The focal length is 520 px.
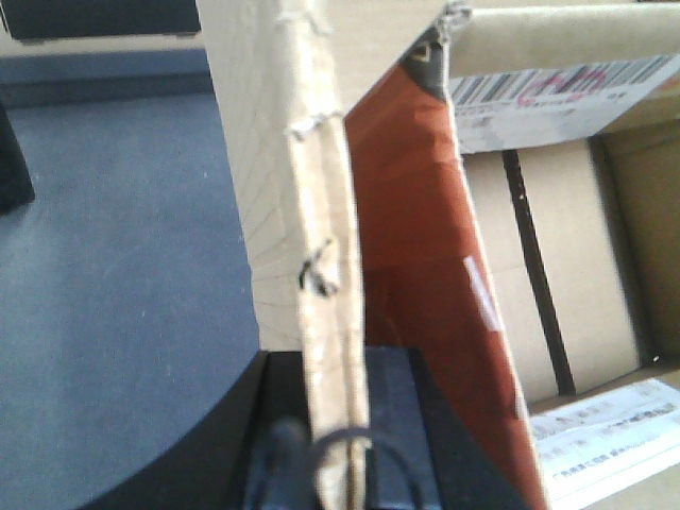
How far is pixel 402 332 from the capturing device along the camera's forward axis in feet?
0.557

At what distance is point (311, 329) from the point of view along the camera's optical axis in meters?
0.078

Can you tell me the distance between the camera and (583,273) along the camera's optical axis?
0.986ft

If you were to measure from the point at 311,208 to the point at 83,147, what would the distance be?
25.55 inches

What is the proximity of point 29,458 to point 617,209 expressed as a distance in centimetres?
50.7

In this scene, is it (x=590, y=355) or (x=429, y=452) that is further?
(x=590, y=355)

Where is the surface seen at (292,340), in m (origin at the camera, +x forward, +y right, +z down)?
(0.120, -0.008, 0.025)

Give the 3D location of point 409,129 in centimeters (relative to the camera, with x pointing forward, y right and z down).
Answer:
(15.6, 2.4, -3.0)

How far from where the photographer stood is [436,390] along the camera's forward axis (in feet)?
0.286

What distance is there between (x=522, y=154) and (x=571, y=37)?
11.6cm

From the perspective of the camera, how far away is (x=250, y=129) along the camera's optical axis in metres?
0.128

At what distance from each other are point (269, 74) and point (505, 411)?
0.102 metres

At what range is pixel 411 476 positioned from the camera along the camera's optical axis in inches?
2.73

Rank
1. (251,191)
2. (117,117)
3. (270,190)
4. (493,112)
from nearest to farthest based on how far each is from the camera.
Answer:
(270,190) → (251,191) → (493,112) → (117,117)

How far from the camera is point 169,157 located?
26.33 inches

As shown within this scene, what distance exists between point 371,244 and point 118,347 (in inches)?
17.17

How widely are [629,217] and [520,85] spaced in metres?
0.147

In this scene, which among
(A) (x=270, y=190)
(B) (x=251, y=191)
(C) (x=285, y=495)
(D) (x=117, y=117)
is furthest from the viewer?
(D) (x=117, y=117)

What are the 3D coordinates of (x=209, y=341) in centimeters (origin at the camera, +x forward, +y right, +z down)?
(55.6, -12.5, 11.7)

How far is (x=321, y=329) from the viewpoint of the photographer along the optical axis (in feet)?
0.257

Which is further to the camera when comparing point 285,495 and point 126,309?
point 126,309

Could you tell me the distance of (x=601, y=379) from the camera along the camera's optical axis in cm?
29.5

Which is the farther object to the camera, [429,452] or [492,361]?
[492,361]
